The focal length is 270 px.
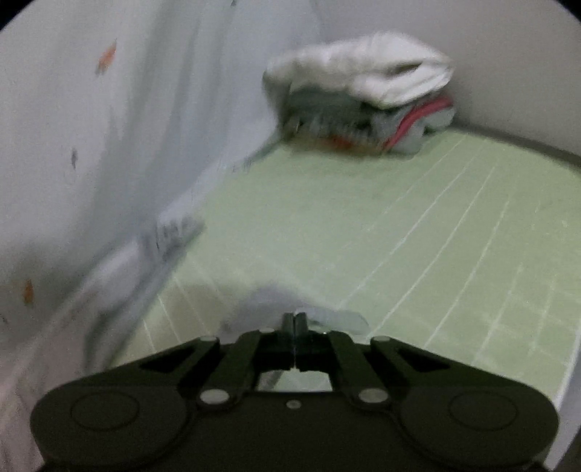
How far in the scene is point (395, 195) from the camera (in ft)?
1.183

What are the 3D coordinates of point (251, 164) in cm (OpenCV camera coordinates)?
(-11.0, -20.1, 59.0)

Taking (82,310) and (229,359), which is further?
(82,310)

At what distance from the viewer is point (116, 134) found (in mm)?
374

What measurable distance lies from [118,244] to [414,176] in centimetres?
55.3

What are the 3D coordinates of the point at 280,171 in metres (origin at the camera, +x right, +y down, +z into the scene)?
(-0.039, -0.163, 0.525)

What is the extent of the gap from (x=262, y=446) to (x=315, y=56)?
1.587 feet

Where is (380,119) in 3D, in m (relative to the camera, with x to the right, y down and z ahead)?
(0.127, -0.211, 0.380)

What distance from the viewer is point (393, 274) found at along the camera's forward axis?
0.875 ft

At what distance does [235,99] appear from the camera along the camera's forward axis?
0.508 meters

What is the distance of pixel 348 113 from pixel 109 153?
16.93 inches

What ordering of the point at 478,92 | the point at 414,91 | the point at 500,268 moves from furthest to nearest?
1. the point at 478,92
2. the point at 414,91
3. the point at 500,268

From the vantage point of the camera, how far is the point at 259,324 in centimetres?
25.0

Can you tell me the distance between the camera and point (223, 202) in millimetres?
498

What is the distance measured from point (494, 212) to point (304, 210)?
0.884 ft

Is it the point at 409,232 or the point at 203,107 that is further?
the point at 203,107

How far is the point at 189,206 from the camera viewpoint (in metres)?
0.523

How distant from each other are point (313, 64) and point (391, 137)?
0.181m

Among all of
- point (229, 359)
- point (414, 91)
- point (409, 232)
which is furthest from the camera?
point (414, 91)

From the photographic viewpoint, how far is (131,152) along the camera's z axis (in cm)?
40.9

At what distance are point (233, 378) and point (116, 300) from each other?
42.8 cm

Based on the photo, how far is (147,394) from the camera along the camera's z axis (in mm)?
50
